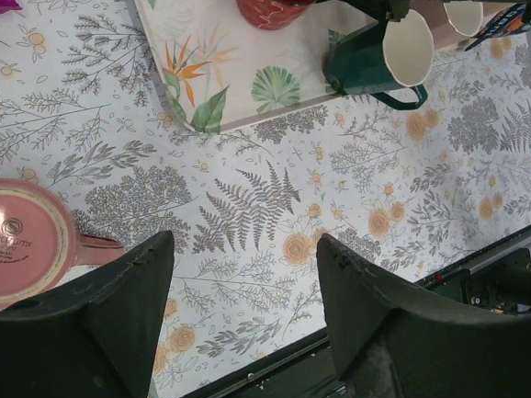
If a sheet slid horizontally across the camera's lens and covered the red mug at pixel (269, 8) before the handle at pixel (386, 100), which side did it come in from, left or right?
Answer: left
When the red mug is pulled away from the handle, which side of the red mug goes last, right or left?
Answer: right
